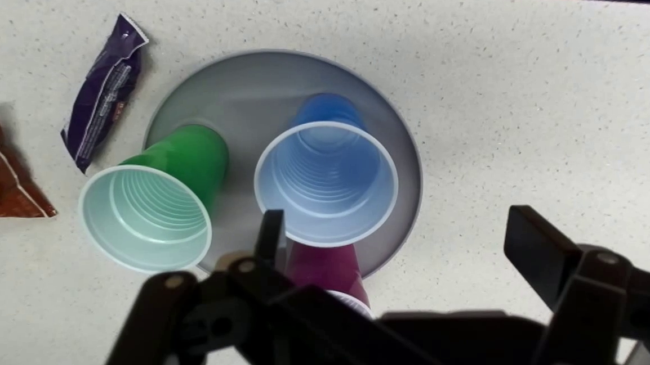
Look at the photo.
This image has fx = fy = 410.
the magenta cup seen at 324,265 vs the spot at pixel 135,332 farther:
The magenta cup seen at 324,265.
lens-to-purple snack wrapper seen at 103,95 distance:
0.34 m.
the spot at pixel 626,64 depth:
0.33 m.
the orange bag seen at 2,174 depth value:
0.38 m.
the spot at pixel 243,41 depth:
0.34 m.
